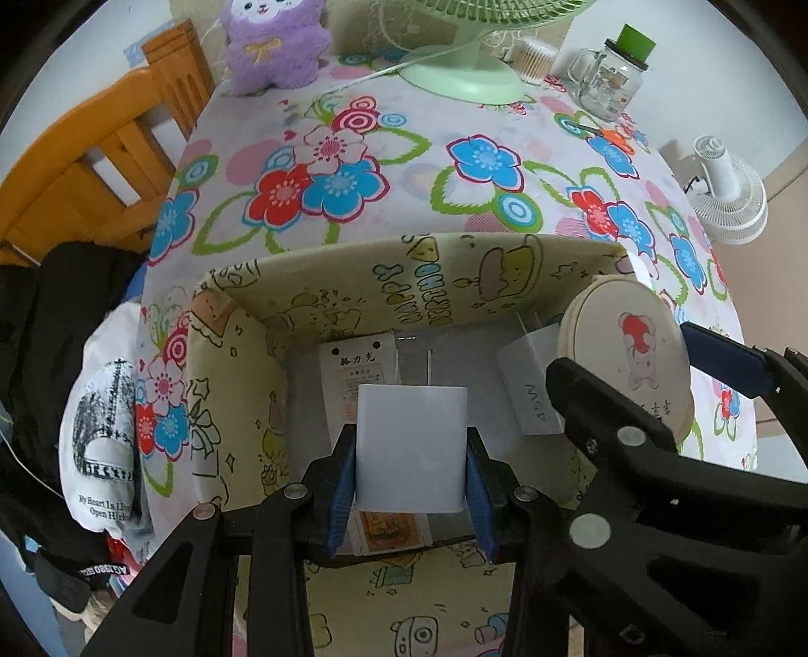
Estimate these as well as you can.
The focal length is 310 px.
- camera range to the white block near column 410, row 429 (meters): 0.103
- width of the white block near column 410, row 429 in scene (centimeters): 3.7
